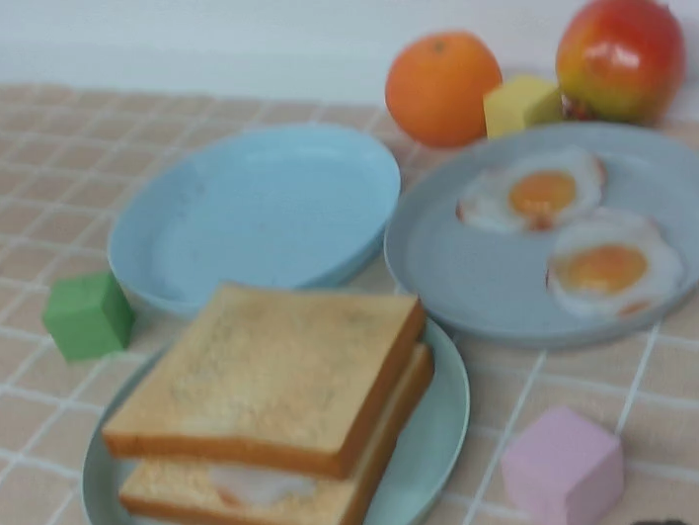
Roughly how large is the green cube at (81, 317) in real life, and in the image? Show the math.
Physical size ≈ 4.8 cm
Endpoints: (44, 325), (130, 308)
Size in the image = √((130 − 44)² + (325 − 308)²) = 88 px
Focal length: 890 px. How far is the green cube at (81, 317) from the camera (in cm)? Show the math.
Depth = focal length × physical size / size in the image = 890 × 4.8 / 88 = 48.5 cm
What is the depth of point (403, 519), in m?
0.389
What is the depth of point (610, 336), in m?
0.437
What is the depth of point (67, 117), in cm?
74.2
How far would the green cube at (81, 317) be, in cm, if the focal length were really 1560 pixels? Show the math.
Depth = focal length × physical size / size in the image = 1560 × 4.8 / 88 = 85.1 cm
